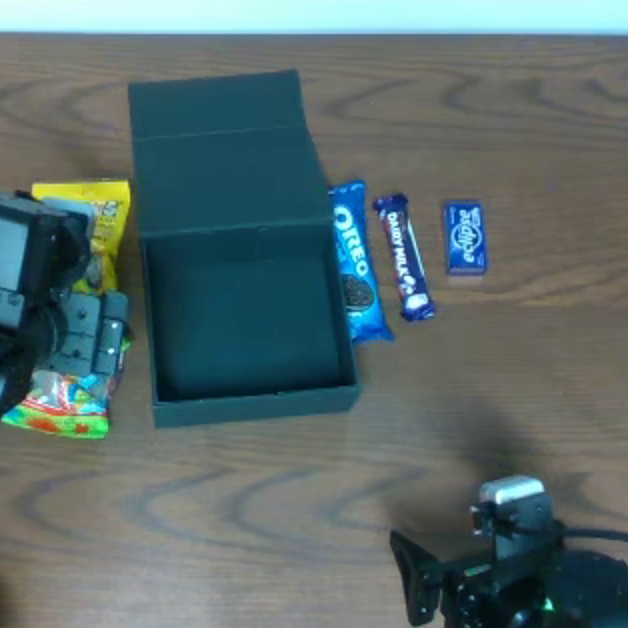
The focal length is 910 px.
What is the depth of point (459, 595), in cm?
70.4
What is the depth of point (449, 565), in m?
0.72
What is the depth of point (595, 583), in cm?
60.6
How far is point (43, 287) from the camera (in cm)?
59.3
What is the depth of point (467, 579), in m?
0.70
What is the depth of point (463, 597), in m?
0.71
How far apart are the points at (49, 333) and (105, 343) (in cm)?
7.8
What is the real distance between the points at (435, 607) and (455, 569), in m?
0.04
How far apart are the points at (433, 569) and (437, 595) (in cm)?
2.9
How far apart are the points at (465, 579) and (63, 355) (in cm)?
35.4
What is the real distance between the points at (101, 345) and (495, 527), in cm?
38.8
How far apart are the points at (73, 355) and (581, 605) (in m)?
0.40
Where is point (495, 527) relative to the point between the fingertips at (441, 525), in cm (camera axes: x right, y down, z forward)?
4.9, 0.3, 0.4
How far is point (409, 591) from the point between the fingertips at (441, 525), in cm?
7.7
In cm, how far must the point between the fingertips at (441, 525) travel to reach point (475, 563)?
9.3
